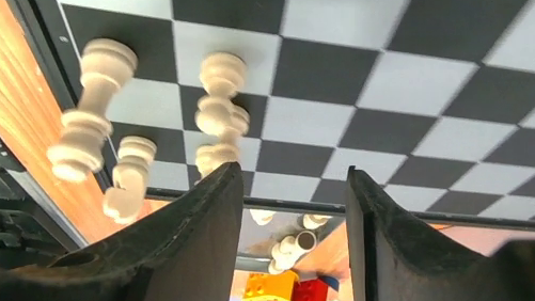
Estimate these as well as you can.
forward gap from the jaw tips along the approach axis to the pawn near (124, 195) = 2.0 cm.
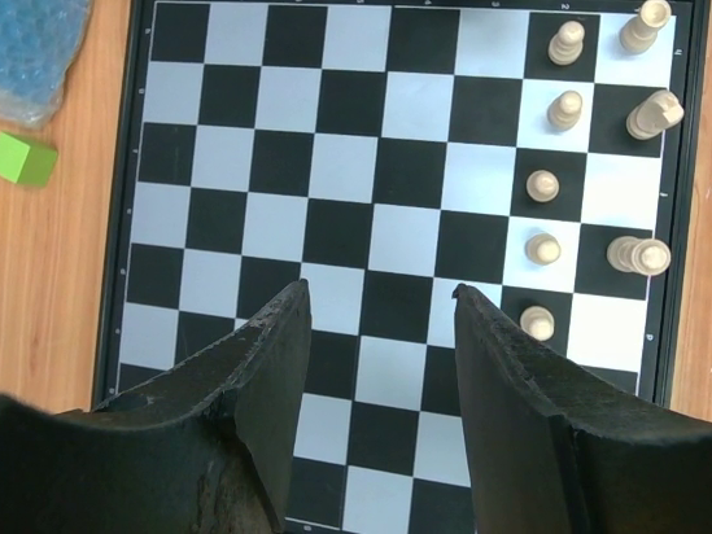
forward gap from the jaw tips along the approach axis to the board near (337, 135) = 15.1 cm.
